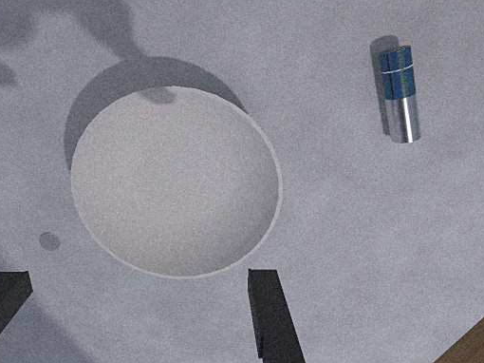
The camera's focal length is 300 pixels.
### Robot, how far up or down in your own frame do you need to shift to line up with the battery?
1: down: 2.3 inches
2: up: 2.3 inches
2

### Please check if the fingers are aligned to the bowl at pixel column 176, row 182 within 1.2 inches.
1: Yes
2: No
1

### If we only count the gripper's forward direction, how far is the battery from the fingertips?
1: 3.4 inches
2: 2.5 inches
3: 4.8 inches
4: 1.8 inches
3

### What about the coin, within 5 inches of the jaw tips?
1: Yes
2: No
2

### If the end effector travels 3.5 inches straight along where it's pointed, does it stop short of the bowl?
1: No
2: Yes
2

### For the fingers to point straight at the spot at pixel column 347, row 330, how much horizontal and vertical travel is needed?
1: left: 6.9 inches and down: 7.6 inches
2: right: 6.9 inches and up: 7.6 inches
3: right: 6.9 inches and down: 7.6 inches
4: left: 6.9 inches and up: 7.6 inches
3

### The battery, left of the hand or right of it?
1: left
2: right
2

